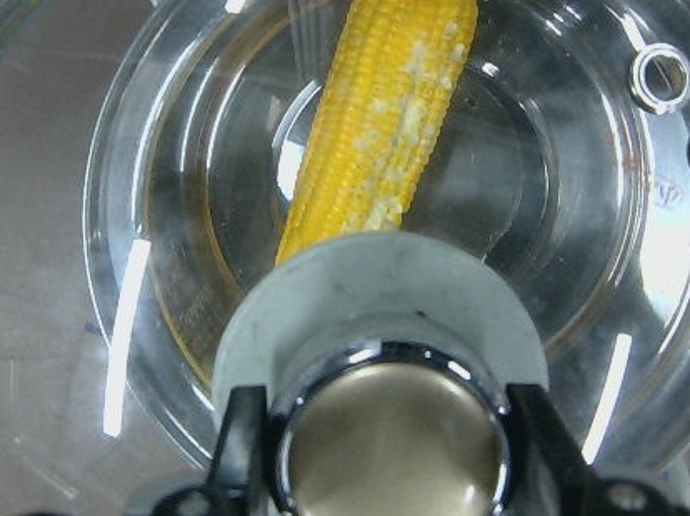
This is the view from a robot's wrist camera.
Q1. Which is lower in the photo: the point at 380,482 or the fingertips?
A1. The point at 380,482 is lower in the photo.

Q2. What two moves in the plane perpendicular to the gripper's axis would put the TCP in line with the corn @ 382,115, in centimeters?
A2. The gripper should go 0.8 cm right and 5.5 cm up.

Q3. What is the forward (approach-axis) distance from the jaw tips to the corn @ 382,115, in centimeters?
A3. Around 14.4 cm forward.

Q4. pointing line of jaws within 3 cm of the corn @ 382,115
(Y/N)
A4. N

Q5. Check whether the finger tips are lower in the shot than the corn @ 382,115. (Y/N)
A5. Y.

